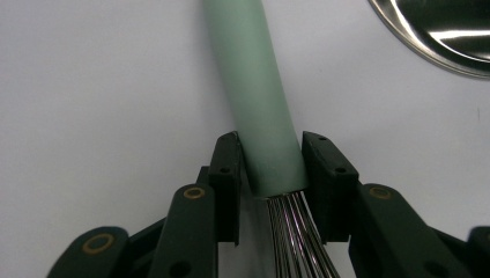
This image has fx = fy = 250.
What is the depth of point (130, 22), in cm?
11.4
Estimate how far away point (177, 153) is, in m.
0.109
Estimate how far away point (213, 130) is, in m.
0.112
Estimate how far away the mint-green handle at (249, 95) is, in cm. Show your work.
Physical span: about 1.8 cm
Edge pixels: (230, 100), (282, 87)
Span in pixels = sqrt((282 - 230)^2 + (100 - 87)^2) = 54 px
Depth = focal length * physical span / span in pixels = 250 * 1.8 / 54 = 8.3 cm
